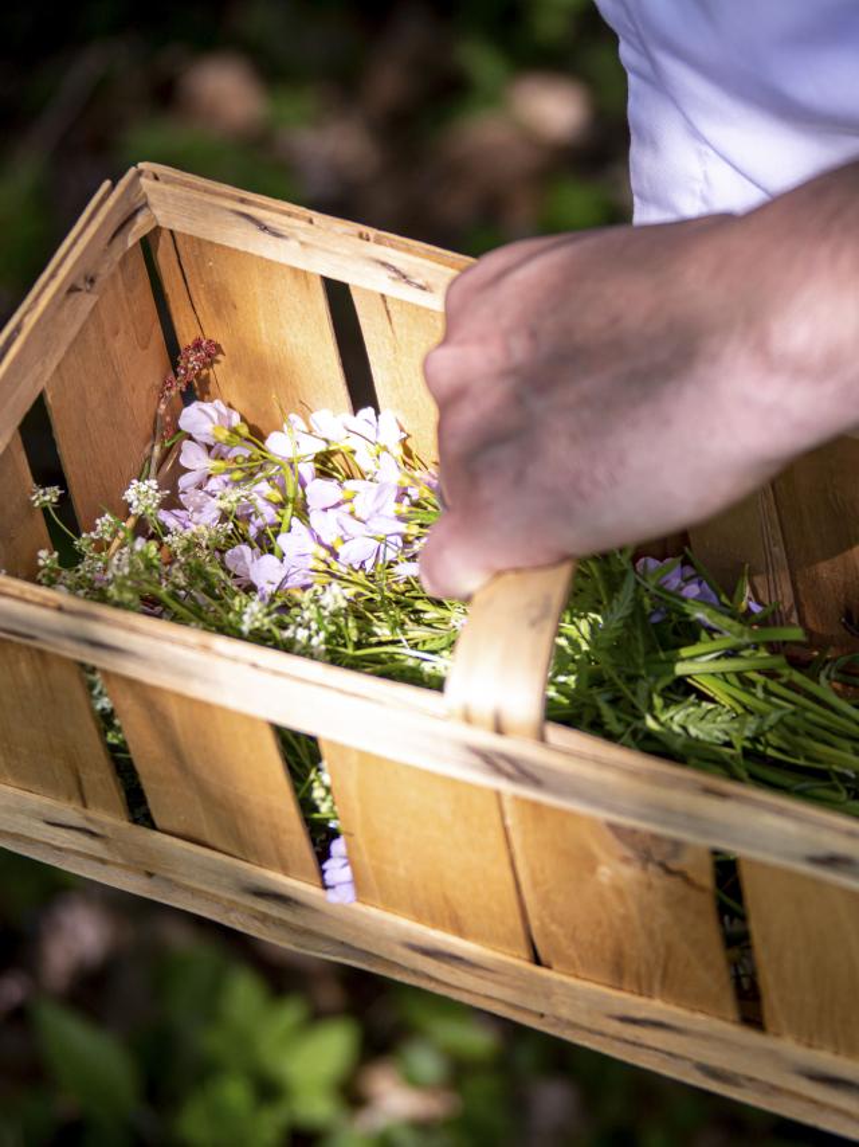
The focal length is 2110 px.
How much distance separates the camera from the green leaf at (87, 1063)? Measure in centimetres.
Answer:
About 109.1cm.
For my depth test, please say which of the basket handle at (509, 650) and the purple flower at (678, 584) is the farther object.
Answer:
The purple flower.
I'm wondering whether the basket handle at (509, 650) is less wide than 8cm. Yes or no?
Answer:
Yes.
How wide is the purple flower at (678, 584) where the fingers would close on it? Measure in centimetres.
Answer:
About 2.9cm.
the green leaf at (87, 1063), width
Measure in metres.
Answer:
About 0.038m.
